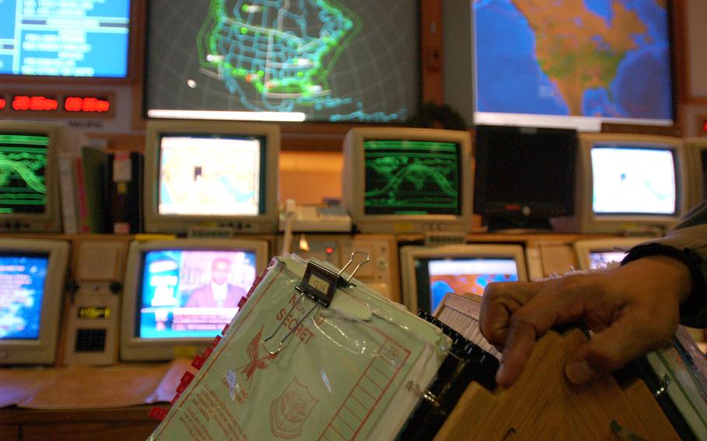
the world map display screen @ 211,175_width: 0.28 meters
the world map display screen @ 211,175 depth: 1.60 meters
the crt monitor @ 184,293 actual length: 0.44 meters
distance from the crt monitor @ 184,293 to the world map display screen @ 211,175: 0.33 meters
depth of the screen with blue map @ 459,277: 1.58 meters
